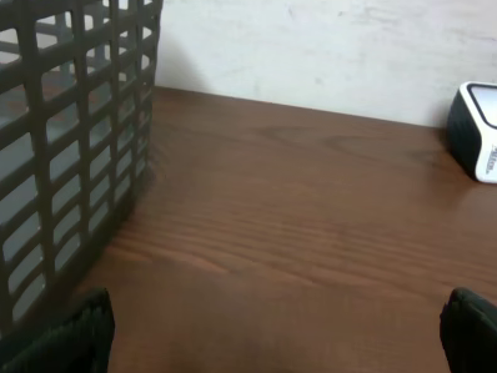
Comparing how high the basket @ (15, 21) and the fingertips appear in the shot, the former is higher.
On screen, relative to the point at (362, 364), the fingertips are higher.
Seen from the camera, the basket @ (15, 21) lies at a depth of 6.1 inches.
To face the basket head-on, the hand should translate 3.9 inches left and 2.1 inches up.
